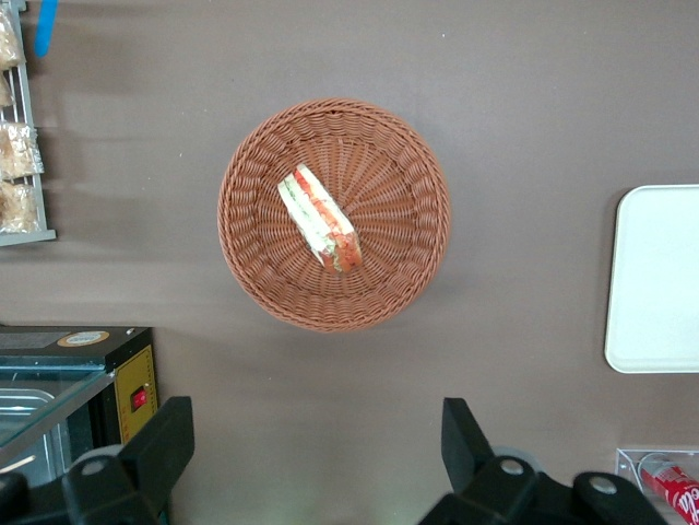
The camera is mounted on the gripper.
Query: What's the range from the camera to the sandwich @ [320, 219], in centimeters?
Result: 48.1 centimeters
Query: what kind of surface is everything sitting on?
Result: a plain grey surface
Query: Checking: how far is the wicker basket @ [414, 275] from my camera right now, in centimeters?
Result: 55.5 centimeters
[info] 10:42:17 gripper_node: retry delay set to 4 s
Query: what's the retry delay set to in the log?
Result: 4 s
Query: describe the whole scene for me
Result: a round woven basket with a wrapped sandwich in it sits on a grey surface, with a white tray off to the right. on the left there's a rack of bagged items and a black and yellow appliance with a glass front. black gripper fingers poke in from the bottom, and a red can is in the lower right corner.
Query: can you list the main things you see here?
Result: basket, wrapped food, white tray, red can, bagged items on a rack, black and yellow appliance
